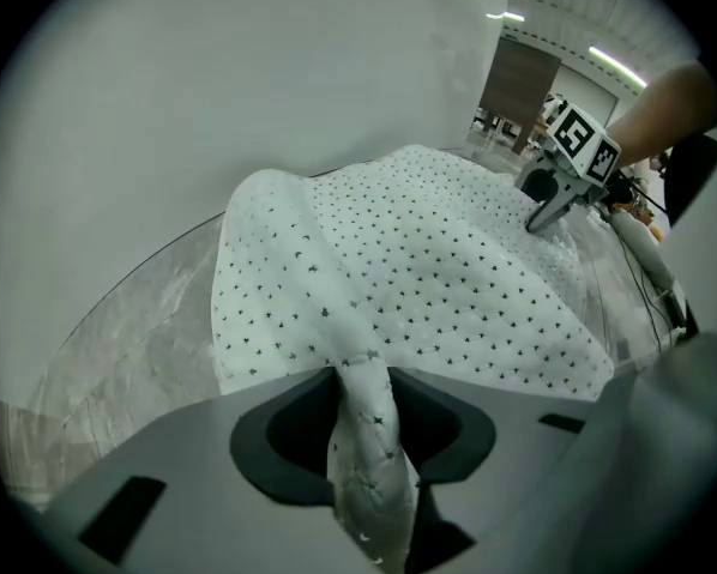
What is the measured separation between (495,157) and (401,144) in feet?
1.75

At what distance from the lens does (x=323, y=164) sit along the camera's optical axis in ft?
0.81

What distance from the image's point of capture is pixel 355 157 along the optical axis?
0.28 meters

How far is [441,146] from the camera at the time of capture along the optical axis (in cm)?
42.4

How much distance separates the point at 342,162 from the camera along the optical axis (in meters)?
0.27

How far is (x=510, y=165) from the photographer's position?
49.0 cm

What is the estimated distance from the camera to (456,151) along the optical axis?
1.433 feet

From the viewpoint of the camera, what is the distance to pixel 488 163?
43.3cm

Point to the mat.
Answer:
(367, 442)

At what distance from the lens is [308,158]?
22.6 centimetres

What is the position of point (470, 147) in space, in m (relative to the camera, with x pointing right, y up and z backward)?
(0.428, 0.531, -0.516)

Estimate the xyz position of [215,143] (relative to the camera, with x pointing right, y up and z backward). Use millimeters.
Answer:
(-162, 161, -137)
